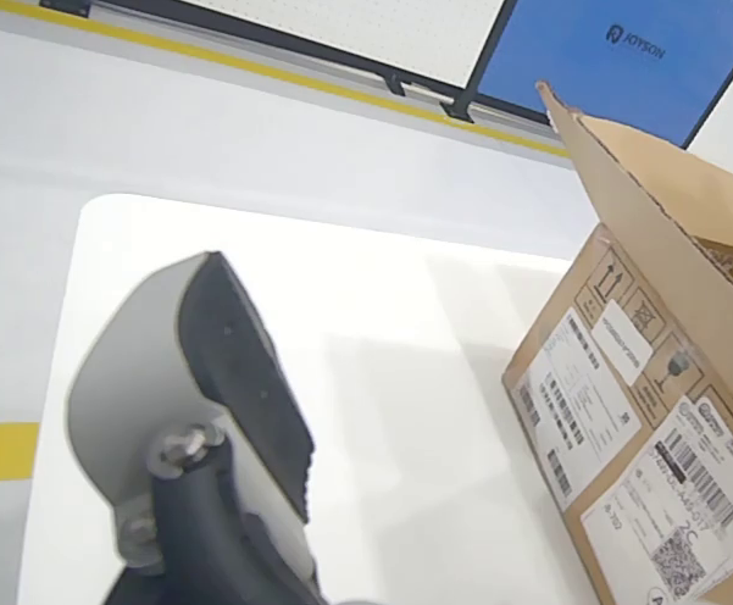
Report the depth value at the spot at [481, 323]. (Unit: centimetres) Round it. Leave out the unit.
50

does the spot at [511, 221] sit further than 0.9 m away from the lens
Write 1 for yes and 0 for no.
1

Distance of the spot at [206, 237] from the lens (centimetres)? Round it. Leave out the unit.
48

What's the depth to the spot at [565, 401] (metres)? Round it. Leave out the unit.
0.38

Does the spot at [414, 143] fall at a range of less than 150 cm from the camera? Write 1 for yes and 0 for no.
0

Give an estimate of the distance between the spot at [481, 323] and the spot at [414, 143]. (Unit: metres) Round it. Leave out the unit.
1.84

